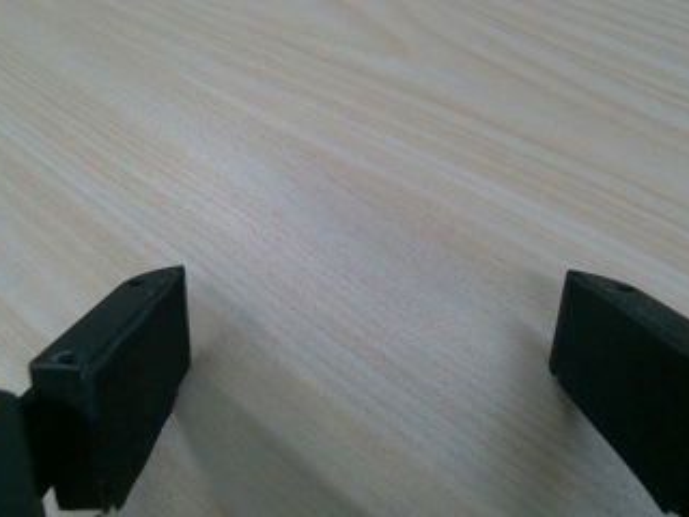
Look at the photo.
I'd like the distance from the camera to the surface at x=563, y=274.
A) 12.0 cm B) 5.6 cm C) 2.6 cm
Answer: A) 12.0 cm
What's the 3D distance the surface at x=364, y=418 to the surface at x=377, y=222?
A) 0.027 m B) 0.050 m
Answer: B) 0.050 m
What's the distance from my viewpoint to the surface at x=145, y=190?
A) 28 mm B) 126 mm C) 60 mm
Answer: B) 126 mm
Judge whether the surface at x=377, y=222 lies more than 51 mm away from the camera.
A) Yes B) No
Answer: A) Yes
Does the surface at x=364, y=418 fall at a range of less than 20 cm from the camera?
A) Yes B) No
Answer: A) Yes
